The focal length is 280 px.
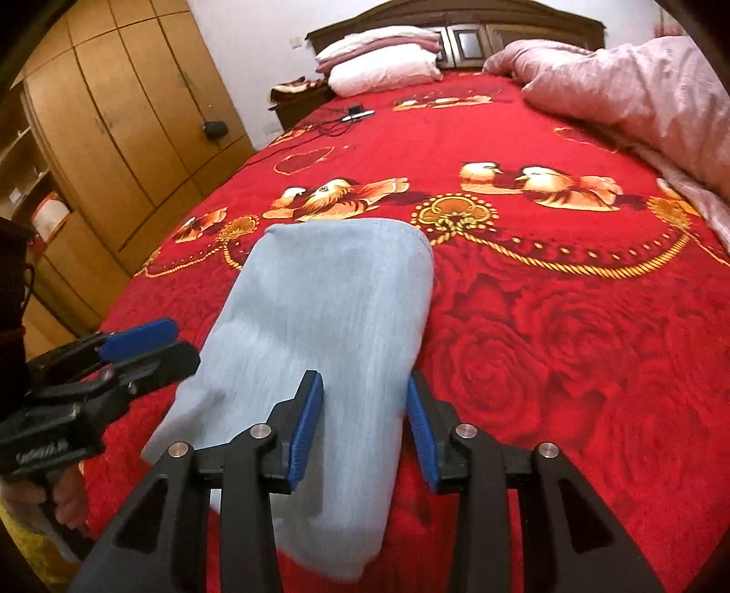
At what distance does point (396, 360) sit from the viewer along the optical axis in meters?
0.13

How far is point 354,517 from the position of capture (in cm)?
9.6

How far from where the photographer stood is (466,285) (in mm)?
190

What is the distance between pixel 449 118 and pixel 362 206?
0.39 metres

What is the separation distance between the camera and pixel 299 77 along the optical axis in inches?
63.73

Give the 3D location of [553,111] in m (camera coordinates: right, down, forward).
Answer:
(0.420, -0.435, 0.406)

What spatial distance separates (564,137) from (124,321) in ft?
2.60

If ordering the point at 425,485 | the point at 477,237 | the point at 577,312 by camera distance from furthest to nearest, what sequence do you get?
1. the point at 477,237
2. the point at 577,312
3. the point at 425,485

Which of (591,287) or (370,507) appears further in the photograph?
(591,287)

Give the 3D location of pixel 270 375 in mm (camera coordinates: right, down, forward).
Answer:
(-52, 38, 145)

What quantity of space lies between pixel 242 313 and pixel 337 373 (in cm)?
8.3

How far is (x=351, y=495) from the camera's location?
0.10 m

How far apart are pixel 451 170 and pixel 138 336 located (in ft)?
1.18

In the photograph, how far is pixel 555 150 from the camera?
299mm

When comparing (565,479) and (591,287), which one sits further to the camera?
(591,287)

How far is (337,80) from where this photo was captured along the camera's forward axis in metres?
1.04

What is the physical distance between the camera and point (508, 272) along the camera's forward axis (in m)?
0.19
